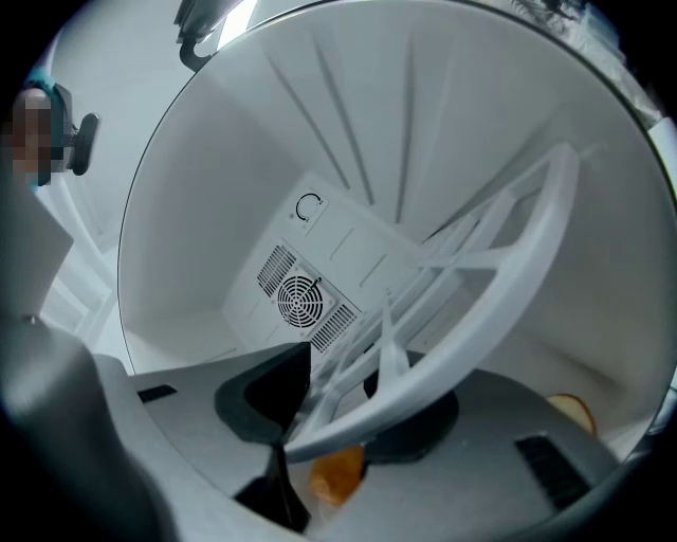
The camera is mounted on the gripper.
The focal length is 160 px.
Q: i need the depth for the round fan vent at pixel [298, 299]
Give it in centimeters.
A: The camera is 22.9 centimeters from the round fan vent at pixel [298, 299].
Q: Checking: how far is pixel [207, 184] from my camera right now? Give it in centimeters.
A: Maybe 14.4 centimeters.
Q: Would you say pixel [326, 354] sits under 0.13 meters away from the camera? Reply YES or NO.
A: NO
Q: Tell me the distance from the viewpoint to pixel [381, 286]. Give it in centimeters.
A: Roughly 20.7 centimeters from the viewpoint.
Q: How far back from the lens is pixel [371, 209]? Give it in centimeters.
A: Roughly 19.6 centimeters.
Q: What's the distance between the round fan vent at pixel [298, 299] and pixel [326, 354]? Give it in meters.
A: It's about 0.097 meters.
